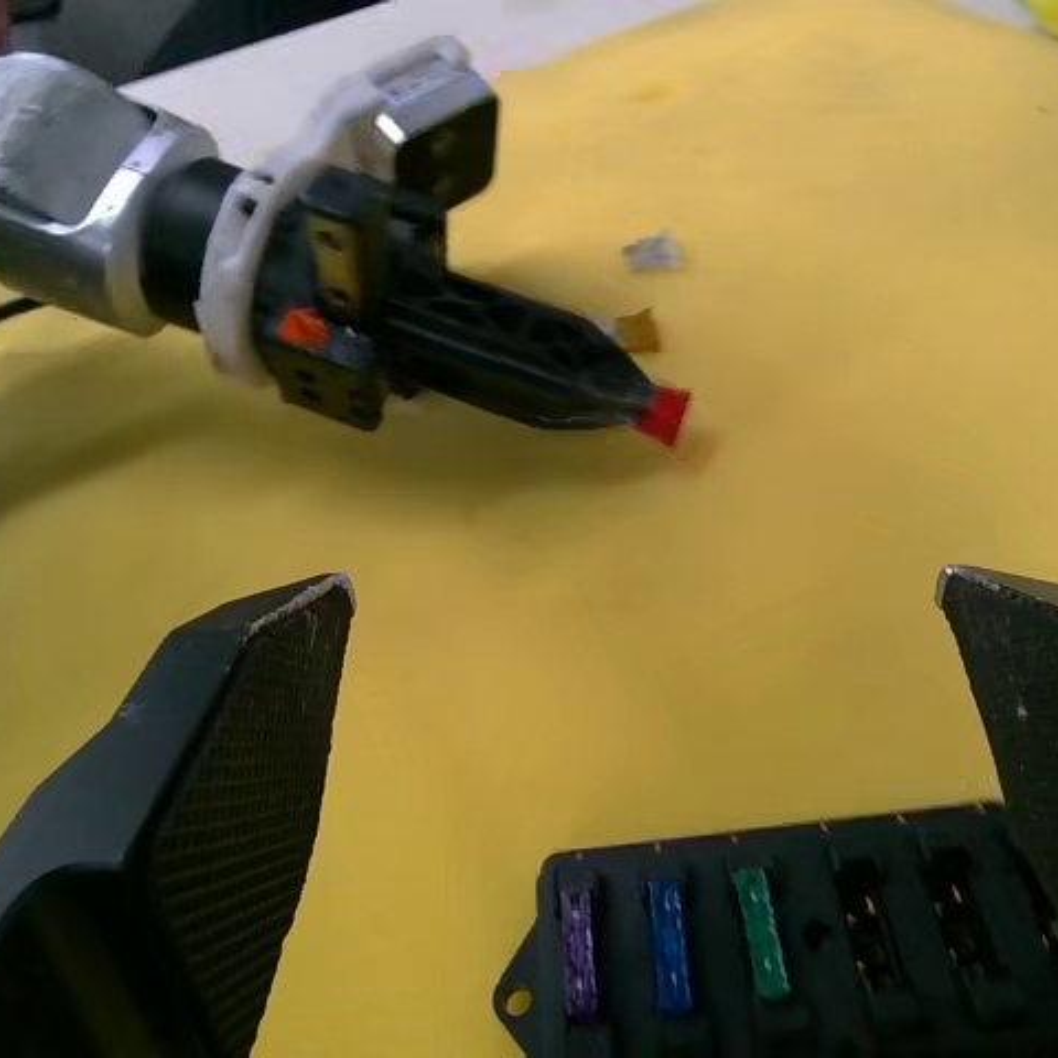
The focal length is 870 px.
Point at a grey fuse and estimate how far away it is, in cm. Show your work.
Position in the image: (651, 254)
Edge pixels: (626, 262), (677, 247)
Span in the image = sqrt((677 - 626)^2 + (262 - 247)^2) = 53 px
True span: about 2.0 cm
Depth = focal length * true span / span in the image = 870 * 2.0 / 53 = 32.8 cm
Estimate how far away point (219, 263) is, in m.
0.217
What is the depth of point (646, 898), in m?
0.144
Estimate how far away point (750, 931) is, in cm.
13.7
